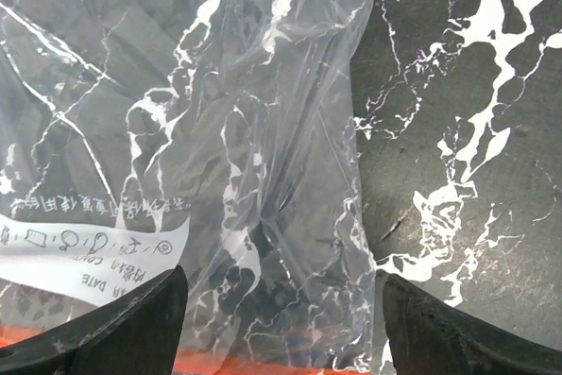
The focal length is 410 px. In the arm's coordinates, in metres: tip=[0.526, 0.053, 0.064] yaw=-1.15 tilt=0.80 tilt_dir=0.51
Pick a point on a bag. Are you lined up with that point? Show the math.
Bag: at (126, 129)
Going straight down, the gripper lands at: (293, 261)
Gap right in the picture ~ -0.082 m
Gap up in the picture ~ 0.065 m
Picture right, in the arm's axes = (cos(yaw), sin(yaw)) = (cos(-1.15), sin(-1.15)) = (0.408, -0.913)
Picture up, in the arm's axes = (-sin(yaw), cos(yaw)) = (0.913, 0.408)
Move = gap right * picture right + gap up * picture up = -0.082 * (0.408, -0.913) + 0.065 * (0.913, 0.408) = (0.026, 0.101) m
New position = tip + move = (0.526, 0.053) + (0.026, 0.101) = (0.552, 0.154) m
Distance to move = sqrt(0.026**2 + 0.101**2) = 0.104 m
Lined up (within 0.02 m)? 0.104 >= 0.02, so no
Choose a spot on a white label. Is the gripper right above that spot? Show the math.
White label: at (84, 262)
Going straight down, the gripper lands at: (293, 261)
Gap right in the picture ~ -0.107 m
Gap up in the picture ~ -0.001 m
Picture right, in the arm's axes = (cos(yaw), sin(yaw)) = (cos(-1.15), sin(-1.15)) = (0.408, -0.913)
Picture up, in the arm's axes = (-sin(yaw), cos(yaw)) = (0.913, 0.408)
Move = gap right * picture right + gap up * picture up = -0.107 * (0.408, -0.913) + (-0.001) * (0.913, 0.408) = (-0.045, 0.097) m
New position = tip + move = (0.526, 0.053) + (-0.045, 0.097) = (0.481, 0.150) m
Distance to move = sqrt((-0.045)**2 + 0.097**2) = 0.107 m
Lined up (within 0.02 m)? 0.107 >= 0.02, so no
